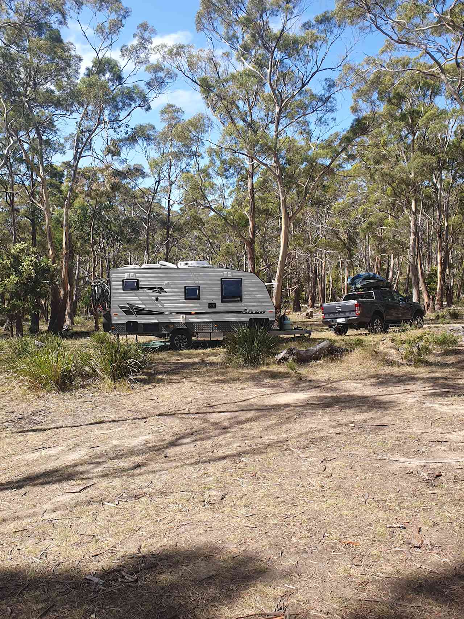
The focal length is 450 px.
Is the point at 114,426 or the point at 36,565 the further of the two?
the point at 114,426

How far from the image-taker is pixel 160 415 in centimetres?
677

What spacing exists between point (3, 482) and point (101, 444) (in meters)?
1.24

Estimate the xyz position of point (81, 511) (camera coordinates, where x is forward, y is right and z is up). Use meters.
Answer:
(3.77, -1.27, -1.69)

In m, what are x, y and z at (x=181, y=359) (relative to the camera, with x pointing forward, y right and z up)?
(12.58, -1.43, -1.39)

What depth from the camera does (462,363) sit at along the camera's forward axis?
10.0 m

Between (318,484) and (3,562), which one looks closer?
(3,562)

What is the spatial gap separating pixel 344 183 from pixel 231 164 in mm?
15071

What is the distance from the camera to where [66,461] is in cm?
496

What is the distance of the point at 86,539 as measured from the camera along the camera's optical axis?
331 centimetres

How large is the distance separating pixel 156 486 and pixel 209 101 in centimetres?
1992

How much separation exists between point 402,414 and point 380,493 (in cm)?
278

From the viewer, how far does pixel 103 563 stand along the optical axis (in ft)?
9.85

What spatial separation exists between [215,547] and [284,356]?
8211 mm

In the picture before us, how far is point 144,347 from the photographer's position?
41.2 feet

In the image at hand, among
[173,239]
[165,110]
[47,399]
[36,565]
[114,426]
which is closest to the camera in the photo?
[36,565]

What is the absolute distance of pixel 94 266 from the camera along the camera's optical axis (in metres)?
33.8

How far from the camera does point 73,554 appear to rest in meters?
3.14

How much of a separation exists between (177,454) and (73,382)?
449 centimetres

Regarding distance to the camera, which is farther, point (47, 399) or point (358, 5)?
point (358, 5)

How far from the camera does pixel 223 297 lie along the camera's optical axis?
14.9m

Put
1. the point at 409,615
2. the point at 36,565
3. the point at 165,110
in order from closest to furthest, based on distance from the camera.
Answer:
1. the point at 409,615
2. the point at 36,565
3. the point at 165,110

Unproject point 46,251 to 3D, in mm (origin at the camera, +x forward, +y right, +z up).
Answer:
(36781, -15188, 4781)
